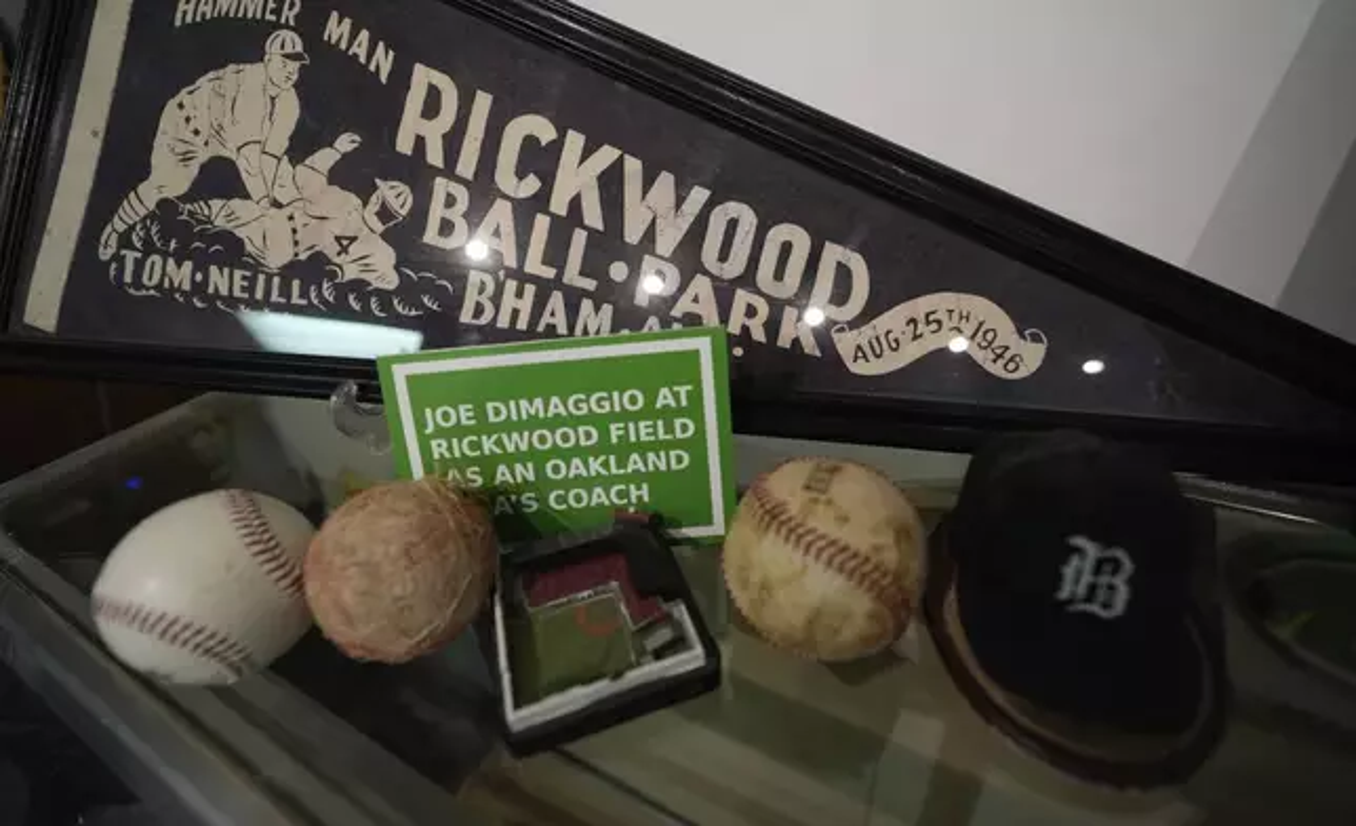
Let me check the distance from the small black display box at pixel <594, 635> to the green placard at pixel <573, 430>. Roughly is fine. 73 millimetres
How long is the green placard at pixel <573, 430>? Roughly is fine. 123 millimetres
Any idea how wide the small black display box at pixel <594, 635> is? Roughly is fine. 73 millimetres
